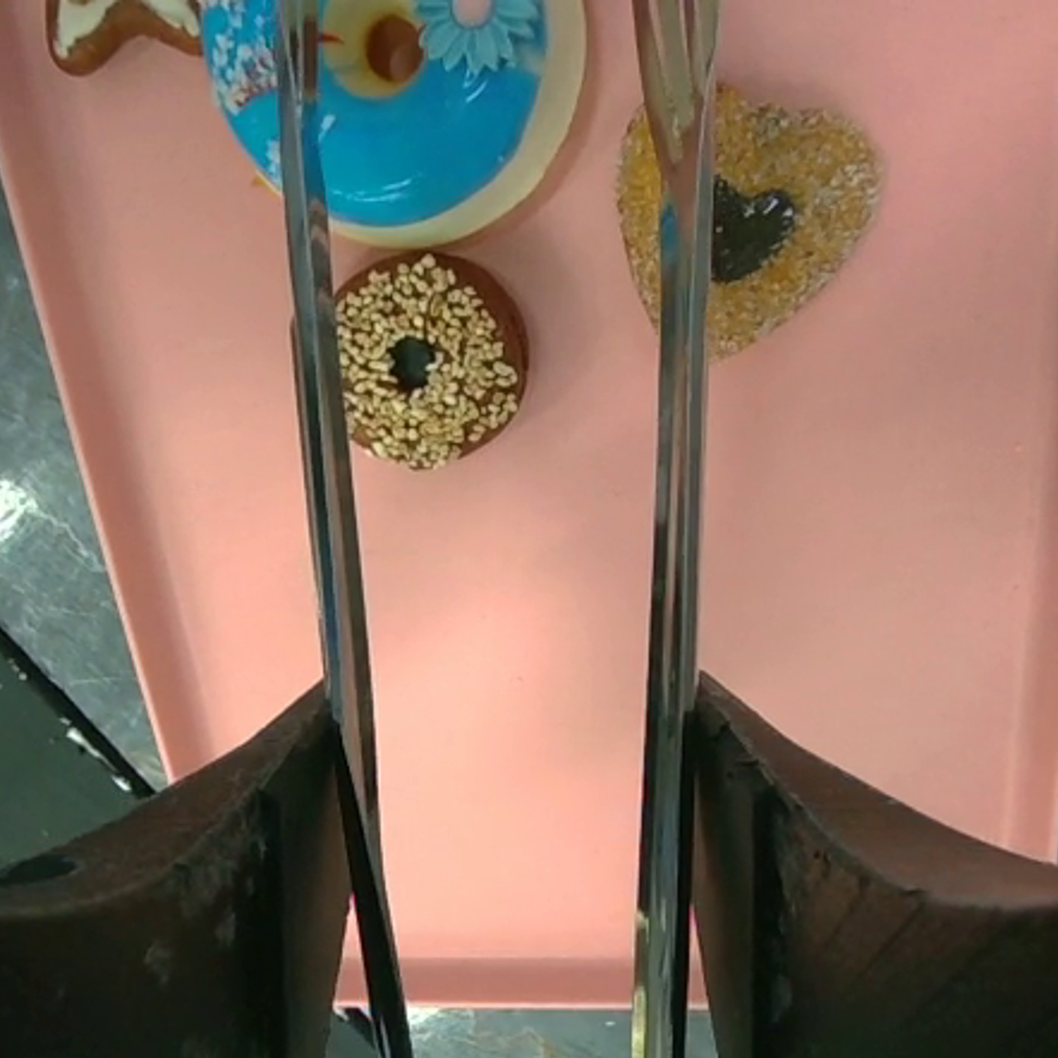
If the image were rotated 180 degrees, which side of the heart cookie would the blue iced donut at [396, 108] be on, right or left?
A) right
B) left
A
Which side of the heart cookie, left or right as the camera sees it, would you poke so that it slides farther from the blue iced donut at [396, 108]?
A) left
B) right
A
